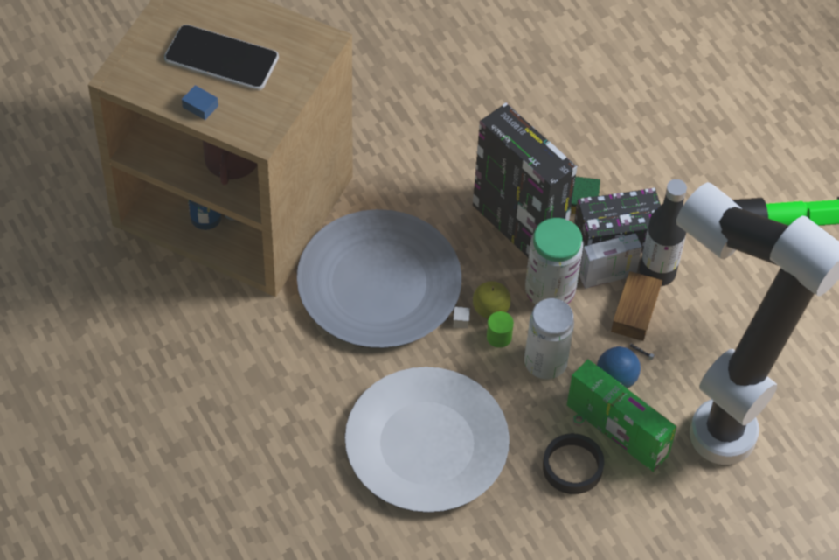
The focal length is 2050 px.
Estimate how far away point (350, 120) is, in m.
3.25
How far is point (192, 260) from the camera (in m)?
3.29
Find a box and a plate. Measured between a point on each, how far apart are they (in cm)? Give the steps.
Box: pixel (609, 261), depth ≈ 323.0 cm
Plate: pixel (426, 439), depth ≈ 311.7 cm
Gap across the image ≈ 39.6 cm
Depth gap = 323.0 - 311.7 = 11.3 cm
Straight-line distance = √(gap across the image² + depth gap²) = √(39.6² + 11.3²) = 41.2 cm
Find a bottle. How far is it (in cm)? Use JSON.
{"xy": [665, 236], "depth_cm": 316.8}
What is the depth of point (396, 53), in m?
3.53
